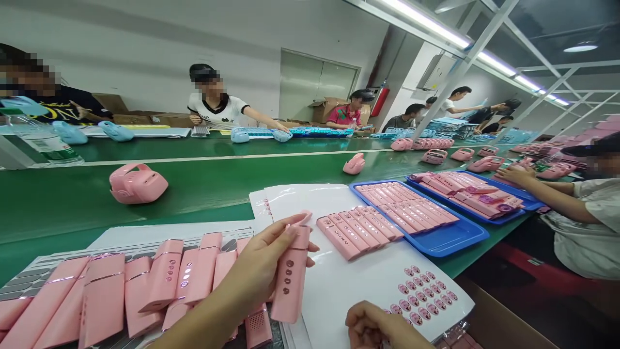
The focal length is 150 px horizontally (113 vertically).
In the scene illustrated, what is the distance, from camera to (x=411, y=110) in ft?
6.71

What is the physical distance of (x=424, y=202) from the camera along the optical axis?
517mm

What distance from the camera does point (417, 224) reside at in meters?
0.41

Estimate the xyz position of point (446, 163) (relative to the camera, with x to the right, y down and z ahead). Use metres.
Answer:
(1.243, -0.156, 1.311)

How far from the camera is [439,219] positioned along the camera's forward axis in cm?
44.6

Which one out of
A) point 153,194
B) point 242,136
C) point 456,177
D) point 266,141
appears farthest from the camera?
point 266,141

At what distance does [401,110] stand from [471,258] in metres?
3.86

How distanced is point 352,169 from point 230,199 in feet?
1.66

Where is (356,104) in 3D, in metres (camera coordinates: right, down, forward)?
(0.575, -1.052, 1.653)

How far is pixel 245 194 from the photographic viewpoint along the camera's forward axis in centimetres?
47.6

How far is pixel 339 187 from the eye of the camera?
530 millimetres

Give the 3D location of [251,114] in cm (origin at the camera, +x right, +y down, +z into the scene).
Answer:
(-42.0, -65.1, 118.8)

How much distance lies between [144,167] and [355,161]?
0.71 metres

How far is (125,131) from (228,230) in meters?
1.01

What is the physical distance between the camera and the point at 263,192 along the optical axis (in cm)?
47.0

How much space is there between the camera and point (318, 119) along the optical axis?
3243 mm

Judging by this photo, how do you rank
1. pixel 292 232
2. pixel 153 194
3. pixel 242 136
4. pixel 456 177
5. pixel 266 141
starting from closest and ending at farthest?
1. pixel 292 232
2. pixel 153 194
3. pixel 456 177
4. pixel 242 136
5. pixel 266 141

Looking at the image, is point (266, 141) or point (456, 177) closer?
point (456, 177)

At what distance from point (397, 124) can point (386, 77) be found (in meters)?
1.51

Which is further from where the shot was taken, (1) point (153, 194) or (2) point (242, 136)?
(2) point (242, 136)

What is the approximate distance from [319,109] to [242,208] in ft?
11.57

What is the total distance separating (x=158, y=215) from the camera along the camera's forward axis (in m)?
0.38
